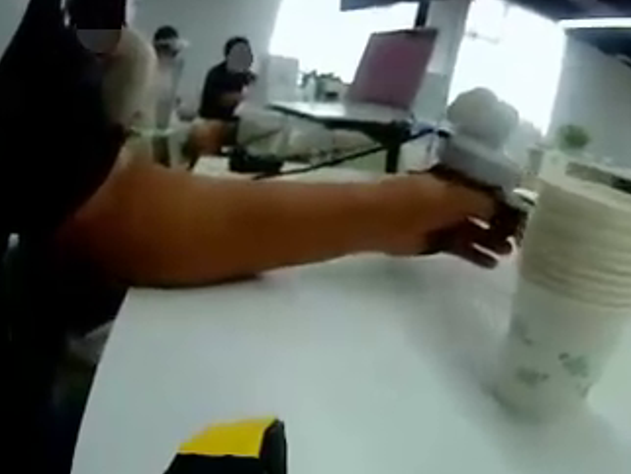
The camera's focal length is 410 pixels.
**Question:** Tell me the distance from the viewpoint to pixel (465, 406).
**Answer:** 210 millimeters.

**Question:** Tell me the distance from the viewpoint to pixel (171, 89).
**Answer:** 1871 millimeters.

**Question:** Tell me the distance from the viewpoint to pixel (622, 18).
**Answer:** 3480 millimeters.

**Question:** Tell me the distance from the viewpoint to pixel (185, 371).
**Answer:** 224 millimeters.

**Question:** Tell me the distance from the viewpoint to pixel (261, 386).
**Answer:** 219 millimeters.

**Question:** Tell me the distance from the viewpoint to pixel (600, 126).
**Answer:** 5268 millimeters.

